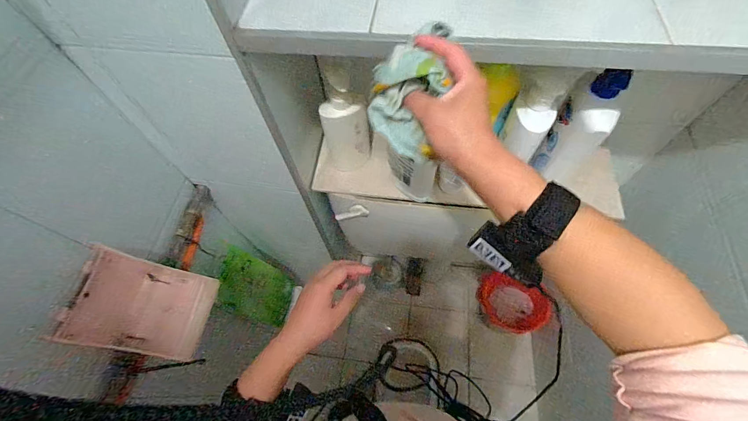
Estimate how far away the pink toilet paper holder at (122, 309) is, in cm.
51.7
